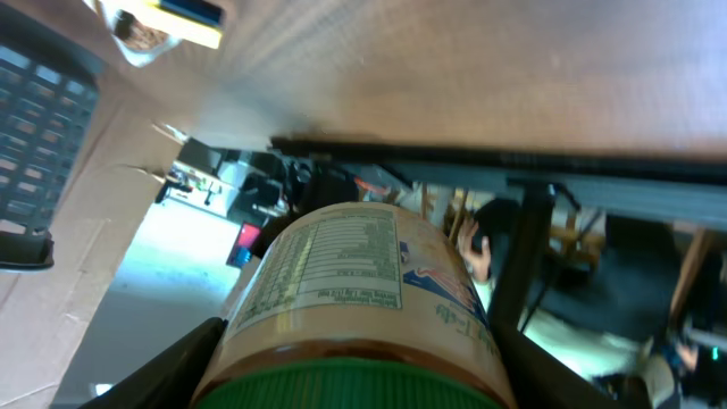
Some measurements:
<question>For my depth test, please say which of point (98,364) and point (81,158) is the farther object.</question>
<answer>point (98,364)</answer>
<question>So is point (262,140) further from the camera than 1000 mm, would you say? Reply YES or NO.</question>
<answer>NO</answer>
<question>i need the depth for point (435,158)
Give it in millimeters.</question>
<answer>approximately 345 mm</answer>
